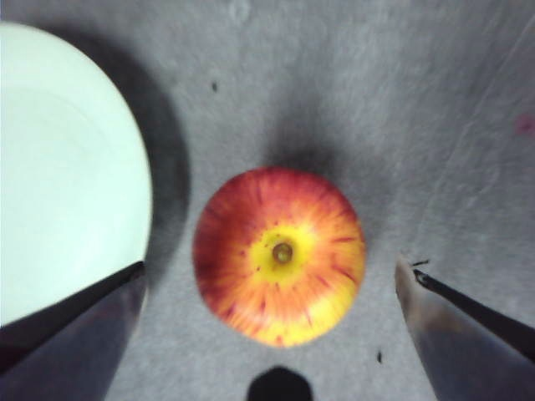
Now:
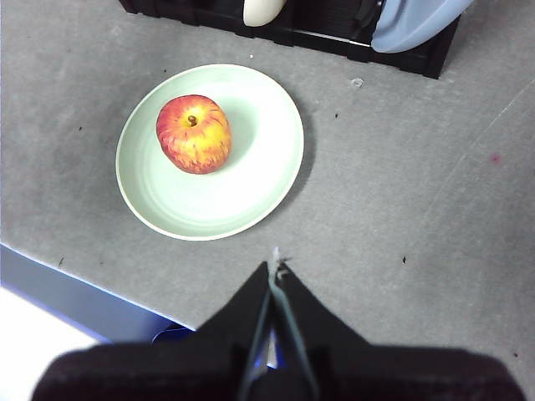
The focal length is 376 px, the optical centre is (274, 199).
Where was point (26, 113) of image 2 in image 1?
out of view
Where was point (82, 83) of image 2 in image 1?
out of view
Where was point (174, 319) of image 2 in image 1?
out of view
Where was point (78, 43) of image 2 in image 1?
out of view
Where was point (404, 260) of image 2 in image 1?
[379, 357]
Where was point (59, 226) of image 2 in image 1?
out of view
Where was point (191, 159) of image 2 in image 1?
out of view
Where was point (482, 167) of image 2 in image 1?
[504, 148]
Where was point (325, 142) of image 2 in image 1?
[204, 146]
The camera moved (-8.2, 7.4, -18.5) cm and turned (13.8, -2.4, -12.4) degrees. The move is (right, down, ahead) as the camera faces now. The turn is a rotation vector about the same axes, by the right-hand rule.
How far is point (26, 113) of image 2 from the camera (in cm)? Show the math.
Same point in image 1: out of view, so can't triangulate
Depth by eye ≈ 46.9 cm
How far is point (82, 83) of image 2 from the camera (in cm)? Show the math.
Same point in image 1: out of view, so can't triangulate
Depth by eye ≈ 47.0 cm
